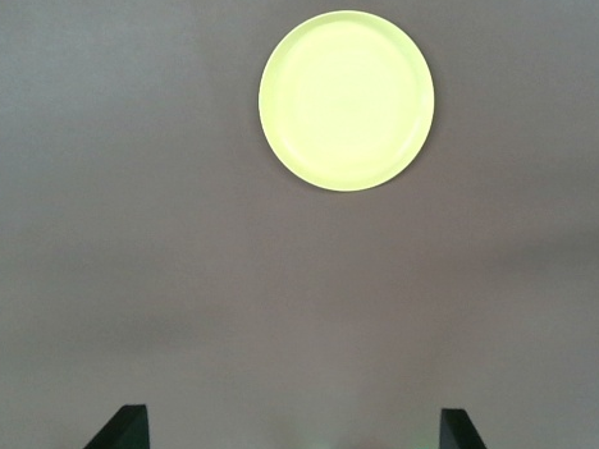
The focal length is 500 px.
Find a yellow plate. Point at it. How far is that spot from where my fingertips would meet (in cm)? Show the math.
Where the fingertips would meet: at (299, 421), depth ~ 16.4 cm
Yellow plate: at (347, 100), depth ~ 53.4 cm
Forward = object depth - fingertip depth = 53.4 - 16.4 = 37.0 cm
Right of the fingertips ~ 2.7 cm
Down from the fingertips ~ -21.2 cm
Total distance = sqrt(forward**2 + right**2 + down**2) = sqrt(37.0**2 + 2.7**2 + (-21.2)**2) = 42.7 cm
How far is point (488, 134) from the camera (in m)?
0.541
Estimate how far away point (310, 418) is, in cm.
67.0
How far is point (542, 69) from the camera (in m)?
0.517
